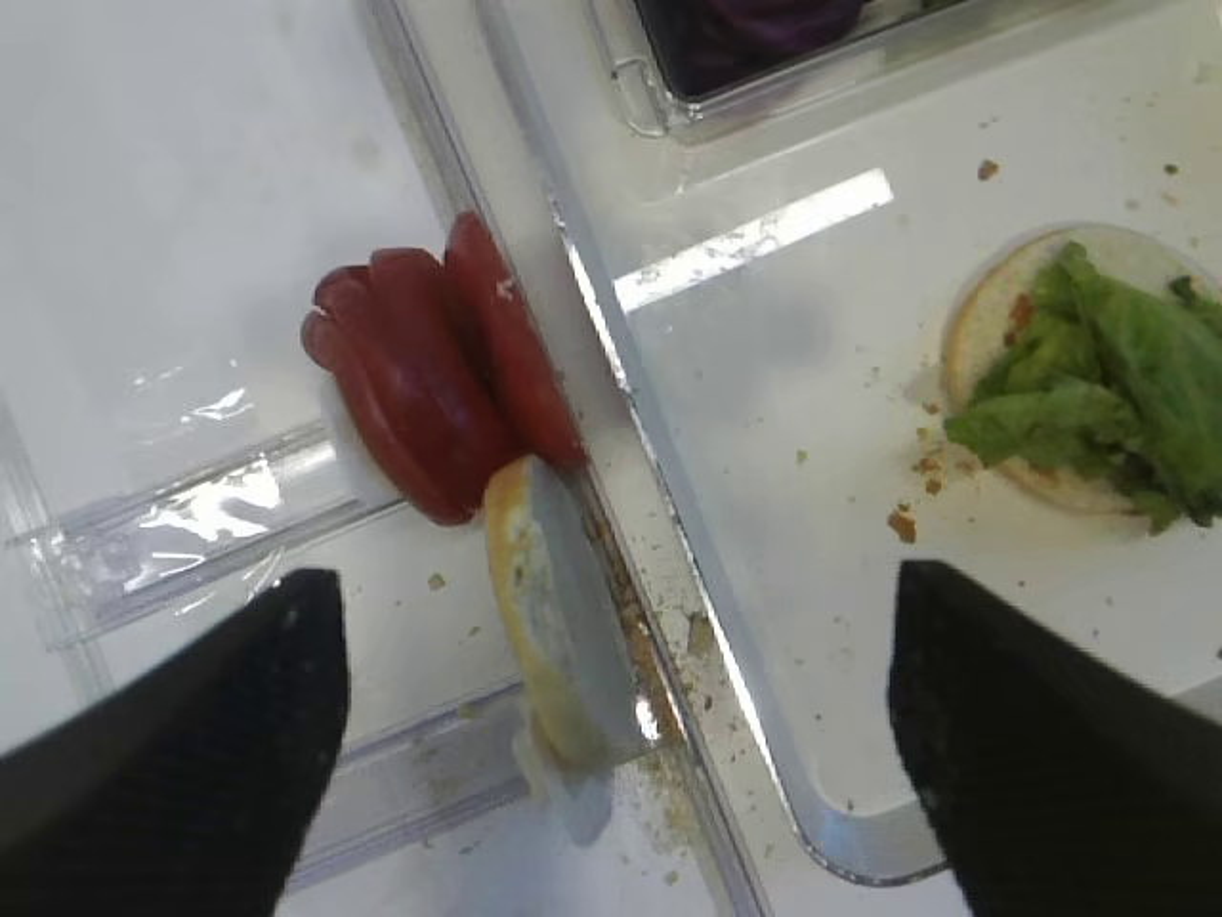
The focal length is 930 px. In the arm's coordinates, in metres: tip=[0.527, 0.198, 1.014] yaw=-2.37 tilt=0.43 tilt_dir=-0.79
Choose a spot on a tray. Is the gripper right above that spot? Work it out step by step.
Tray: pixel (778, 268)
Spot straight below the gripper: (614, 531)
Error right in the image ≈ 0.055 m
Error up in the image ≈ 0.086 m
Image right, in the arm's axes = (cos(yaw), sin(yaw)) = (cos(-2.37), sin(-2.37)) = (-0.717, -0.697)
Image up, in the arm's axes = (-sin(yaw), cos(yaw)) = (0.697, -0.717)
Move = error right × image right + error up × image up = 0.055 × (-0.717, -0.697) + 0.086 × (0.697, -0.717) = (0.021, -0.100) m
Target = tip + move = (0.527, 0.198) + (0.021, -0.100) = (0.548, 0.098) m
Length of the move = √(0.021² + (-0.100)²) = 0.102 m
Lined up (within 0.02 m)? 0.102 ≥ 0.02, so no
